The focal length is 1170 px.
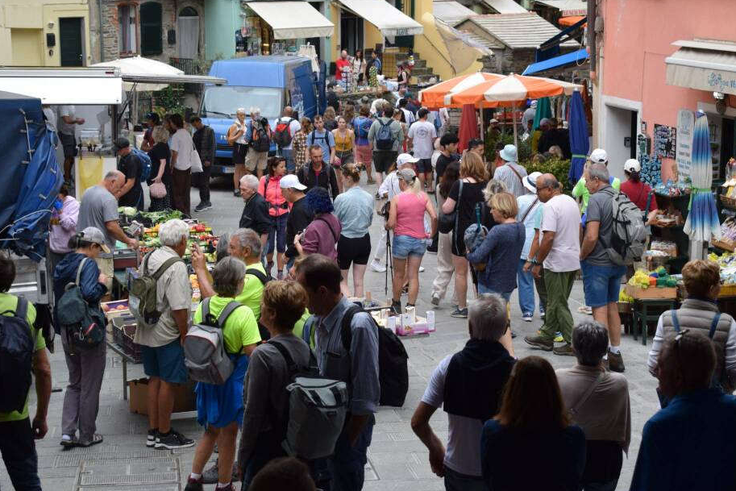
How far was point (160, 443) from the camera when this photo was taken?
341 inches

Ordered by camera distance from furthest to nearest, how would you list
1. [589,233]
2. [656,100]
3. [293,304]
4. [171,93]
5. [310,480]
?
[171,93] > [656,100] > [589,233] > [293,304] > [310,480]

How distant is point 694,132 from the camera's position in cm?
1322

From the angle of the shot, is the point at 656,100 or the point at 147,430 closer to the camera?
the point at 147,430

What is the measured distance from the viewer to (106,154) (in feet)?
55.9

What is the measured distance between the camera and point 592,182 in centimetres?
1040

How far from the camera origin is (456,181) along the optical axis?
482 inches

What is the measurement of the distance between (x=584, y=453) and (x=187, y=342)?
9.80 ft

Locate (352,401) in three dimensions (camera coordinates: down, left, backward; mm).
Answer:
(785, 77, -5894)

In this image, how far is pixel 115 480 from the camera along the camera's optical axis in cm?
810

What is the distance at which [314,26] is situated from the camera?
37.0 meters

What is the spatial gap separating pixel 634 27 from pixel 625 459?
33.0 ft

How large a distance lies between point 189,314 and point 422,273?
736 cm

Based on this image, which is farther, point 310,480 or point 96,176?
point 96,176

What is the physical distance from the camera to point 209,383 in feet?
23.5

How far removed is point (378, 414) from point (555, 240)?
7.81 ft

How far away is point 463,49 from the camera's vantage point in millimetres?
30965

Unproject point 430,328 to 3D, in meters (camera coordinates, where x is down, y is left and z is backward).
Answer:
(0.84, -0.64, -11.84)

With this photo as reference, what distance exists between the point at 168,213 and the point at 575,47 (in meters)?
14.2

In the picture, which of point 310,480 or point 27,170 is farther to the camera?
point 27,170

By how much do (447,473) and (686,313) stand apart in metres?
1.96

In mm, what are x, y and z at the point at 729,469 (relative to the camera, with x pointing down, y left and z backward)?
(888, -1434, -4638)

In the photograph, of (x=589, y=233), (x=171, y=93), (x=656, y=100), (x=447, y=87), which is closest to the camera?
(x=589, y=233)
